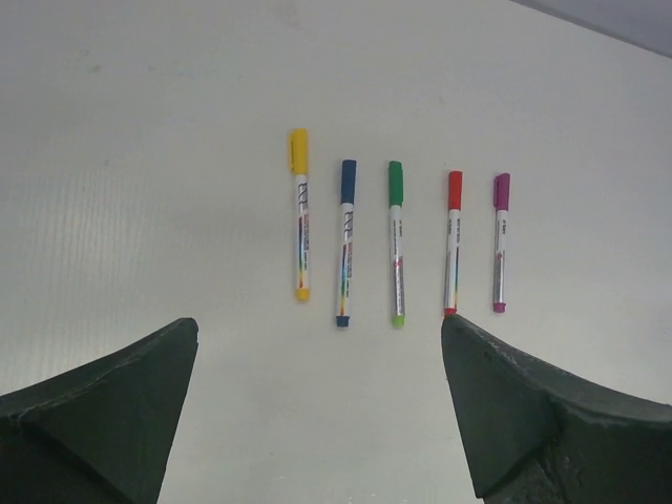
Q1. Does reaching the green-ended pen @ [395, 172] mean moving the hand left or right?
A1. Right.

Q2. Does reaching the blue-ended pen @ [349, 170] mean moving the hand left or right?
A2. Right.

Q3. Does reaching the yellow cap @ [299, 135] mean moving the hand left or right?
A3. Left.

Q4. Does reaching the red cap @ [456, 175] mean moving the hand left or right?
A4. Right.

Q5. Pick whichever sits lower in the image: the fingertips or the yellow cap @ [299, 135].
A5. The fingertips.

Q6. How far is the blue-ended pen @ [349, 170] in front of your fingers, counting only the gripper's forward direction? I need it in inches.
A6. 7.9 inches.

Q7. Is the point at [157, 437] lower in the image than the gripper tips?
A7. Yes.

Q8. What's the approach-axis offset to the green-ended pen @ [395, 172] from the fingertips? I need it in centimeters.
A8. 21.4 centimeters.

